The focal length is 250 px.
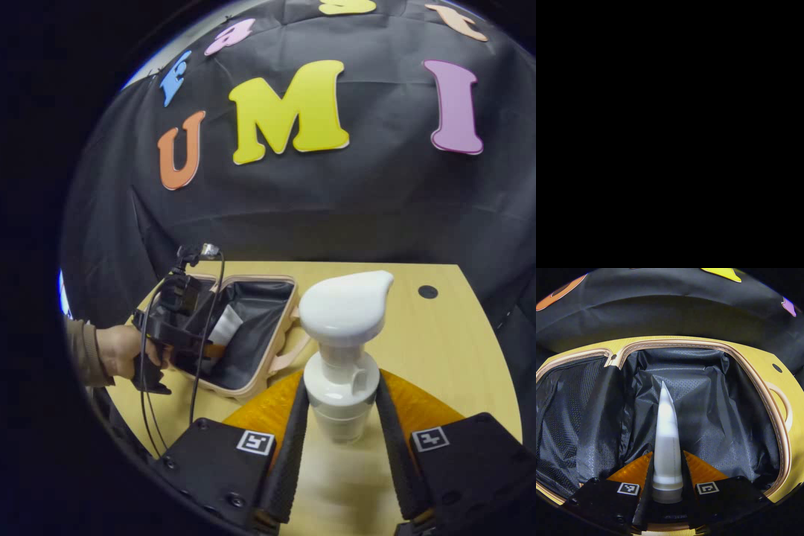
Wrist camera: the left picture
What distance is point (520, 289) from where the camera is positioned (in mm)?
555

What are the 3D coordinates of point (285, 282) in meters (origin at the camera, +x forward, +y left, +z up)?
(0.615, -0.042, -0.040)

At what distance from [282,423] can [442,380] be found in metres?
0.388

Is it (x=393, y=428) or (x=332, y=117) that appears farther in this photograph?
(x=332, y=117)

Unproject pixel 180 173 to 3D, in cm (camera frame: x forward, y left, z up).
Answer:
(87.6, 37.3, 42.7)

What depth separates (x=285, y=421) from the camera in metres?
0.083

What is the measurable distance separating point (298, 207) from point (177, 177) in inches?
21.14

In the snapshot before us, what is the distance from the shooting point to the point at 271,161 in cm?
70.5

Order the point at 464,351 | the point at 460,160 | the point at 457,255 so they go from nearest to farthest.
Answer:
the point at 464,351, the point at 460,160, the point at 457,255

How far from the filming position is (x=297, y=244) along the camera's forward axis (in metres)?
0.823

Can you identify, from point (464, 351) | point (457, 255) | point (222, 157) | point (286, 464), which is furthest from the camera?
point (222, 157)

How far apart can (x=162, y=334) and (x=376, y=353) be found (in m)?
0.379

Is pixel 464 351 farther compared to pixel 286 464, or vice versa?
pixel 464 351

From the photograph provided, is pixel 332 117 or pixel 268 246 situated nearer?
pixel 332 117

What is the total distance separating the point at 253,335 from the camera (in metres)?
0.520

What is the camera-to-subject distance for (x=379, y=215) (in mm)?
649

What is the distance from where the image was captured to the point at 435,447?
1.64 inches

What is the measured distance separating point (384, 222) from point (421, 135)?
316 mm

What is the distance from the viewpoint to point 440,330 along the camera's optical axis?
15.85 inches

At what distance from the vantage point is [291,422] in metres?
0.083

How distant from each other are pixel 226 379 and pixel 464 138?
2.865ft

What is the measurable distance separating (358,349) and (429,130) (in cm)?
68.4

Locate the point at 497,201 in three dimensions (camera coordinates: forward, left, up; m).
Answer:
(0.465, -0.650, 0.259)
